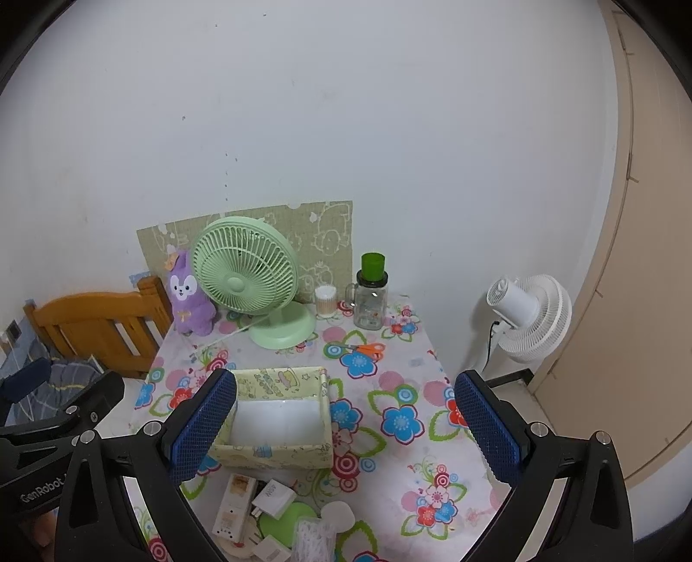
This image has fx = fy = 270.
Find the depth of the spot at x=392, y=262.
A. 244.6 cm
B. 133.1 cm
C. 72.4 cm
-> C
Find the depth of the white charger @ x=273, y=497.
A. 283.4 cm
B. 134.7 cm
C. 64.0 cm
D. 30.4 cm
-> D
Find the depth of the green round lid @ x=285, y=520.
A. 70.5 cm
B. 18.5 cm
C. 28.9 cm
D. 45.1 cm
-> C
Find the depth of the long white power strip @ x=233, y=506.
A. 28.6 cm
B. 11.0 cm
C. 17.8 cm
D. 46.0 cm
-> A
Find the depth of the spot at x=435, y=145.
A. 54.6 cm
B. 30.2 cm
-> A
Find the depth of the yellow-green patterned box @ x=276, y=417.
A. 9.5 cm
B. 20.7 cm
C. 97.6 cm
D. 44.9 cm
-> D
